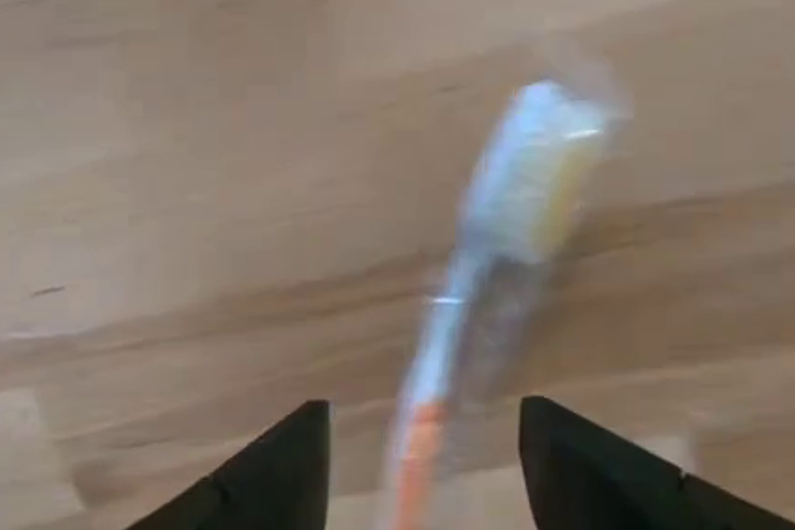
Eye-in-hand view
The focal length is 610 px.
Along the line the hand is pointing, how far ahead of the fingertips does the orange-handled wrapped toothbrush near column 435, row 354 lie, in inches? 1.1
